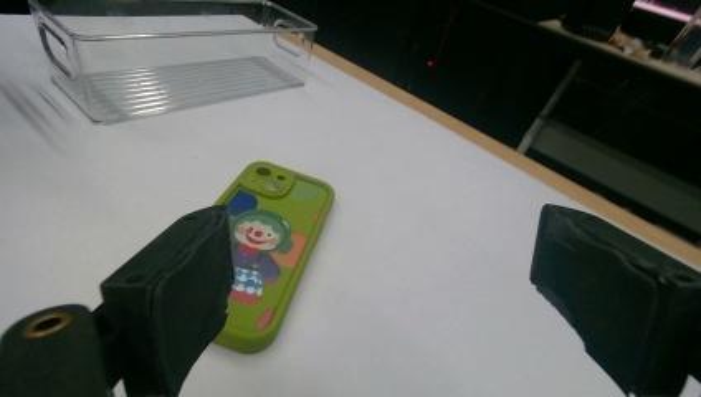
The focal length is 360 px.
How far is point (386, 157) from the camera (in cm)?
38.0
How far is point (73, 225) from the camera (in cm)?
22.0
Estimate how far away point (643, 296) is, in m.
0.06
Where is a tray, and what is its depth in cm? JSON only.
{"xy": [149, 57], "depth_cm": 31.2}
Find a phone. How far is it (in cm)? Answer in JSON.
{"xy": [278, 202], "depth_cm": 26.9}
